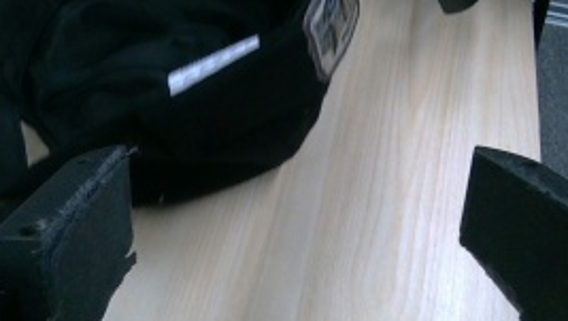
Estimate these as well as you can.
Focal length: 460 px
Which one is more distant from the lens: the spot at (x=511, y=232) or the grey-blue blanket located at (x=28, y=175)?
Not in this picture.
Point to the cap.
(x=158, y=39)
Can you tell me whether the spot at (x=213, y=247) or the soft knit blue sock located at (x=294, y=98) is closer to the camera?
Not in the image.
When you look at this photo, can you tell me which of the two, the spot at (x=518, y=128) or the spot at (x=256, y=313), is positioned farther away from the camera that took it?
spot at (x=518, y=128)
